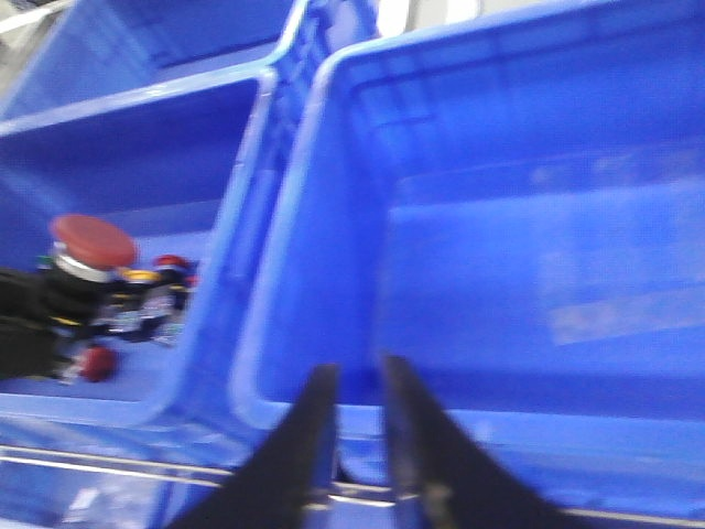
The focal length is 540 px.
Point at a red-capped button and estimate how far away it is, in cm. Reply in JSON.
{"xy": [96, 243], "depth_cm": 25.7}
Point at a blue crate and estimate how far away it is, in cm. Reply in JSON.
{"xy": [114, 46], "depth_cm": 84.7}
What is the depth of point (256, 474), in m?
0.074
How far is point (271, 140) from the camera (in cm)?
46.1
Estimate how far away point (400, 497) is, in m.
0.093
